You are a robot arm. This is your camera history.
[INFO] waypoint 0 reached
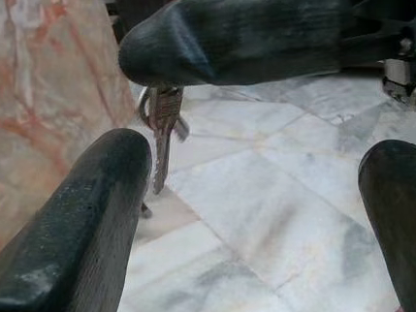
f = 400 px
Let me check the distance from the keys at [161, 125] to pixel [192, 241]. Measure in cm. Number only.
95.8
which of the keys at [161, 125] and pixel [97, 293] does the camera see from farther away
keys at [161, 125]
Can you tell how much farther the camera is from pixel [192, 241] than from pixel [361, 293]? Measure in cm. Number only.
16.8
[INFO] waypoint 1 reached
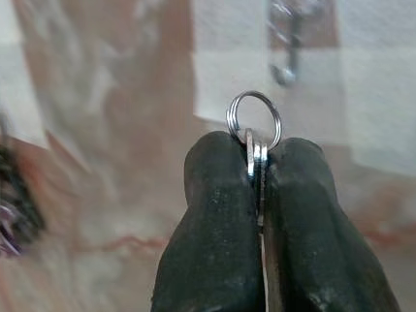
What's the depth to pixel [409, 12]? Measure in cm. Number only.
10.6
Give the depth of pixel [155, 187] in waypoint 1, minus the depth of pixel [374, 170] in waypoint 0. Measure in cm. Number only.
9.6
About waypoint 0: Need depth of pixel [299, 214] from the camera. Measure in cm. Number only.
109.3
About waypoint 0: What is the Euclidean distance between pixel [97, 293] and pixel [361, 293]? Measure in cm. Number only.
95.3
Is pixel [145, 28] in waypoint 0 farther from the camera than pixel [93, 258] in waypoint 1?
no
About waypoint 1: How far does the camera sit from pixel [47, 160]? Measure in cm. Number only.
23.6
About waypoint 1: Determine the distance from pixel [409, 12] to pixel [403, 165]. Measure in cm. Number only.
4.5
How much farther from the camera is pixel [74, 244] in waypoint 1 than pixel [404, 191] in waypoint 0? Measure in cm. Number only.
17.1
